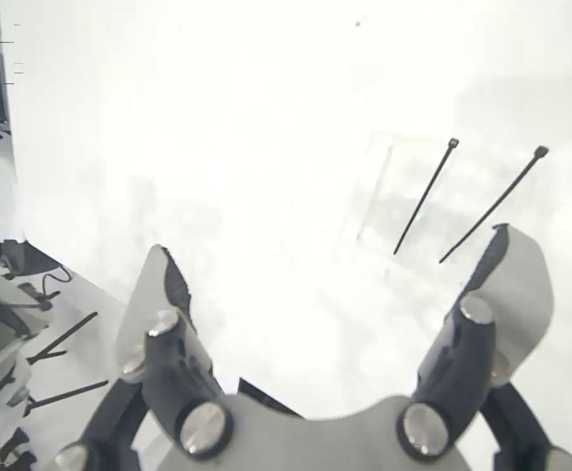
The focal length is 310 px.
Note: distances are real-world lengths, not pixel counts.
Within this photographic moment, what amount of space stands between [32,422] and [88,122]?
4216 millimetres

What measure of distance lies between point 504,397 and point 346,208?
0.564 feet

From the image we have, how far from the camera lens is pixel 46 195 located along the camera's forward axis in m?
0.512

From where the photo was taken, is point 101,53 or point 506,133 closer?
point 506,133

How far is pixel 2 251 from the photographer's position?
4.934ft

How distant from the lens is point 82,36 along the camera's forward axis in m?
0.374

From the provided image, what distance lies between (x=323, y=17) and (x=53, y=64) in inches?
15.64

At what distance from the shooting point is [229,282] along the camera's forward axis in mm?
320

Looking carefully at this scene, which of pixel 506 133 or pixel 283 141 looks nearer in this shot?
pixel 506 133

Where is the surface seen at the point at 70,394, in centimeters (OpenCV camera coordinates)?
(-127.0, 95.9, 192.5)

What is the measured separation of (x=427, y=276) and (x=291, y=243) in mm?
119

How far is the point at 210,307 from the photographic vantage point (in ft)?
1.132

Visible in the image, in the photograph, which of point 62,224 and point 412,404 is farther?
point 62,224

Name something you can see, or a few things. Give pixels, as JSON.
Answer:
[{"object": "ties", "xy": [425, 197]}]

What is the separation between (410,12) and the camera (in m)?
0.177

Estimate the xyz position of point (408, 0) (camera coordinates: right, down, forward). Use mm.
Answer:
(81, -154, 176)

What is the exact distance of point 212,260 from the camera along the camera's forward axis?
0.328 metres

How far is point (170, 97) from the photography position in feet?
1.034
